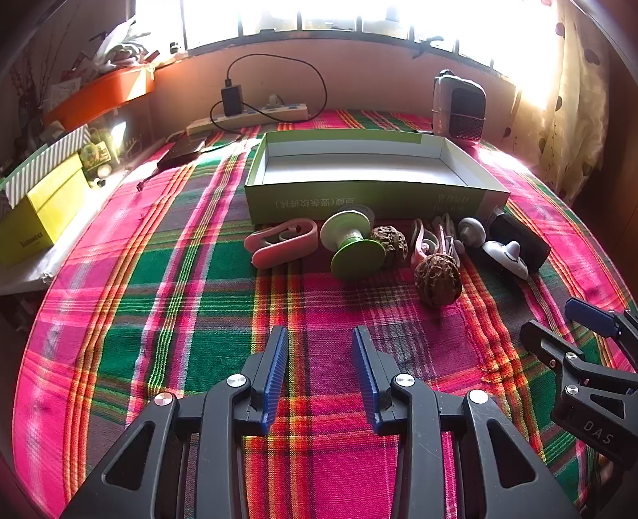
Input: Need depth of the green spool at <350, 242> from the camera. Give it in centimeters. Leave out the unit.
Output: 14.4
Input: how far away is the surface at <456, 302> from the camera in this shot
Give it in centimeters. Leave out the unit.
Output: 14.0
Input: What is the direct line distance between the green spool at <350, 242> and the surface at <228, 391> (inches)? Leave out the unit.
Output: 4.1
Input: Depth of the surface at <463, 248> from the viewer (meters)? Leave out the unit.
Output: 0.164
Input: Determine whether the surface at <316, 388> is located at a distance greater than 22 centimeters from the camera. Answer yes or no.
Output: no
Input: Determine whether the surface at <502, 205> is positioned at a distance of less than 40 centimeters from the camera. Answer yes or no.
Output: yes
